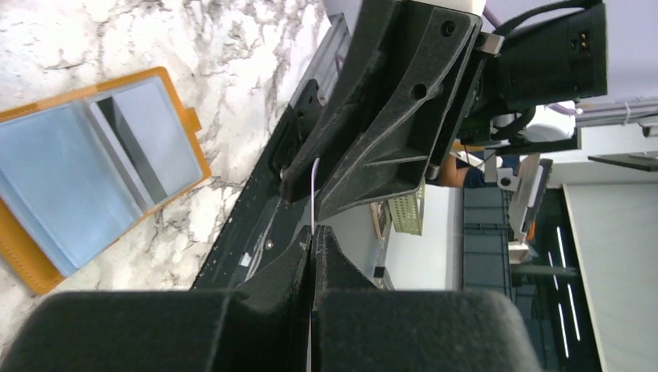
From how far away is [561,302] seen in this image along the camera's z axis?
91.32 inches

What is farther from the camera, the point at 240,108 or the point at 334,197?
the point at 240,108

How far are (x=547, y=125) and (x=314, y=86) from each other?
0.334m

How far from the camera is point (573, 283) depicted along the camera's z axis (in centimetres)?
235.7

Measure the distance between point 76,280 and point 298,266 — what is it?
8.37 inches

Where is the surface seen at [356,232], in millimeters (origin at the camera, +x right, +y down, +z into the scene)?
(53, 91, 734)

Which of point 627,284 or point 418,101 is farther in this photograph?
point 627,284

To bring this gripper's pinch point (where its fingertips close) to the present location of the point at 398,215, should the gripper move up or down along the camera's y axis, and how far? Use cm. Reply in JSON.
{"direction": "down", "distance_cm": 5.8}

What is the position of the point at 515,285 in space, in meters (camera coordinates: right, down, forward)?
(1.346, 0.700, 2.449)

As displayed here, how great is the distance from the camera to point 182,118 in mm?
291

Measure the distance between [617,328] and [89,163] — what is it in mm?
2891

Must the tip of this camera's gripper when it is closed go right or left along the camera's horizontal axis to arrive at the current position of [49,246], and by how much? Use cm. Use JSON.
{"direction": "left", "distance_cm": 16.0}

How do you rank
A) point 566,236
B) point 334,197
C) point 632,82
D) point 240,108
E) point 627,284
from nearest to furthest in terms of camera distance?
point 334,197 < point 240,108 < point 632,82 < point 627,284 < point 566,236

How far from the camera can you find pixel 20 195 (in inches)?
7.30

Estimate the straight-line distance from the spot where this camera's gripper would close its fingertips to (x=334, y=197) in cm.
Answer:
2.4

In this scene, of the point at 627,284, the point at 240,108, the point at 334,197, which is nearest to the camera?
the point at 334,197

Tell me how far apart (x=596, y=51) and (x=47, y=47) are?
1.099ft

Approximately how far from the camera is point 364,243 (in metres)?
0.778

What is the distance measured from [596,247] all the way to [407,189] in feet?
9.695

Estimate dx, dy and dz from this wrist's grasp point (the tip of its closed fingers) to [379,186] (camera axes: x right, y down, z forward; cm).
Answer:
(3.5, -2.1, 4.9)

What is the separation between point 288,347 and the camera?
0.185 feet

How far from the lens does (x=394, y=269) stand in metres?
2.452

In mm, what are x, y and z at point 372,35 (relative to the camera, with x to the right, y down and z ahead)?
(21, -84, 180)

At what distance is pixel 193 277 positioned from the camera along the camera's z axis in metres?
0.318

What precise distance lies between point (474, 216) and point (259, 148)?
2.398 m

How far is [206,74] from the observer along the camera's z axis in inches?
13.34

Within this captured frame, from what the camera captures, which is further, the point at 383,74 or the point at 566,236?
the point at 566,236
